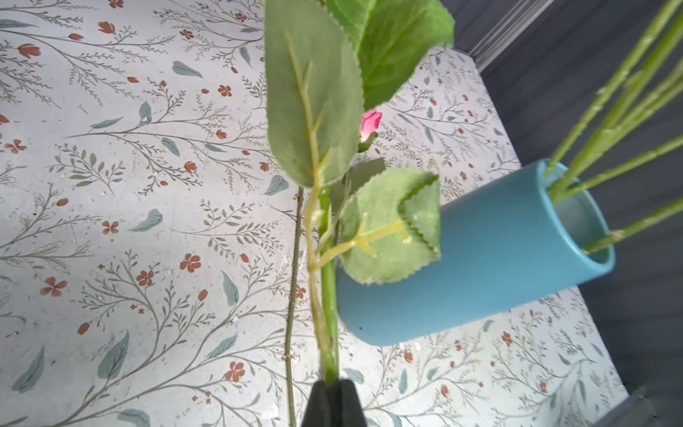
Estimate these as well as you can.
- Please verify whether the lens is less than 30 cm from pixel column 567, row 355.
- no
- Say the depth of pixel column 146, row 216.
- 26.9 cm
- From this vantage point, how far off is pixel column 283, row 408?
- 26.2 cm
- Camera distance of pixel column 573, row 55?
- 65.1 cm
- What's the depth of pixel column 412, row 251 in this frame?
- 9.3 cm
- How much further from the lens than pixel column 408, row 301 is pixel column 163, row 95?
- 7.6 cm
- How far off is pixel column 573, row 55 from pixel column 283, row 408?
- 79.0 cm
